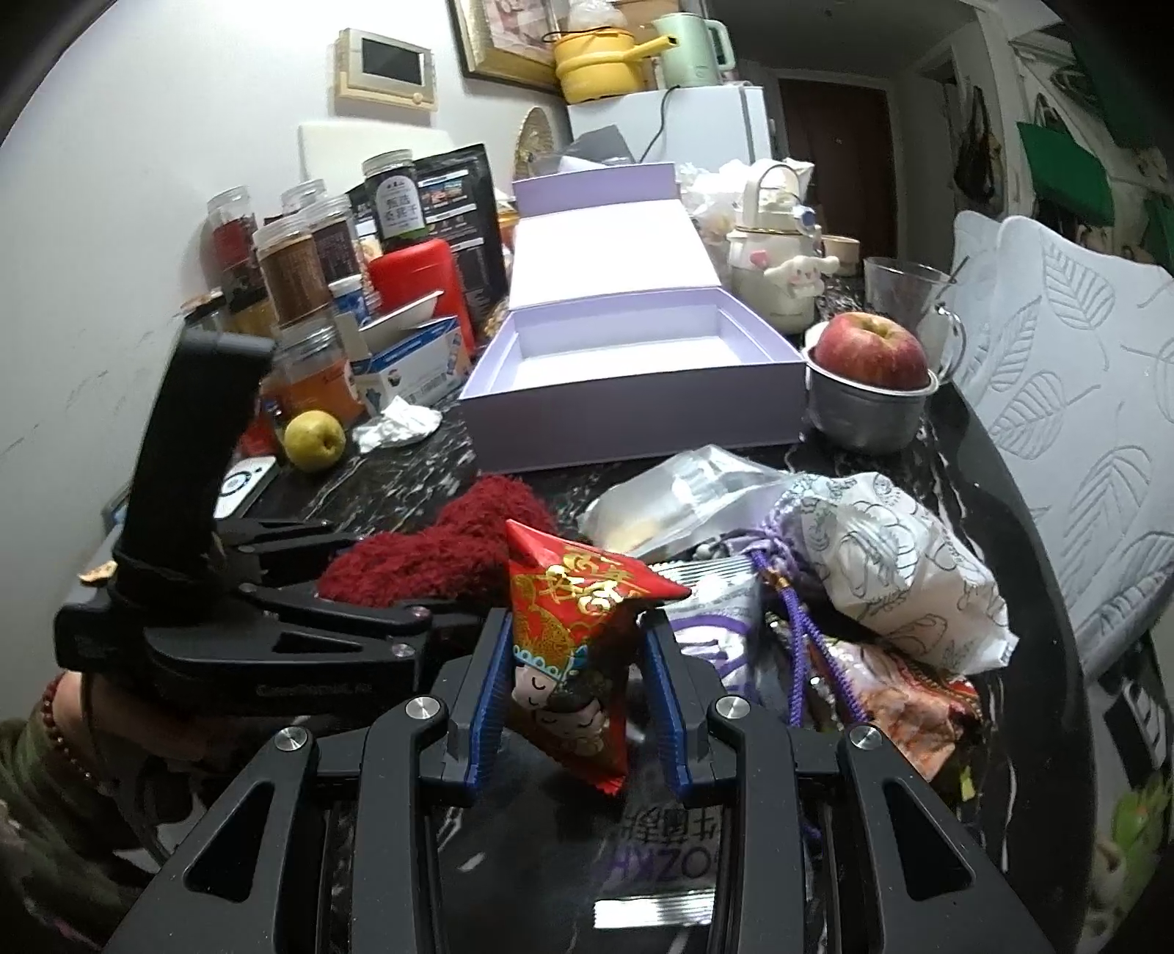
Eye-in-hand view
To reach the horizontal middle of the picture, the apple near 870,349 must slide left.
The horizontal direction the apple near 870,349 must move in the image to reach the red printed snack bag near 577,597 is left.
In terms of distance from the viewer, the metal bowl near 866,419 is, compared with the red printed snack bag near 577,597, farther.
In image terms, the vertical direction the red printed snack bag near 577,597 must move to reach the metal bowl near 866,419 is up.
the red printed snack bag near 577,597 is the destination; in depth from the camera, the plastic bag near 711,492 goes closer
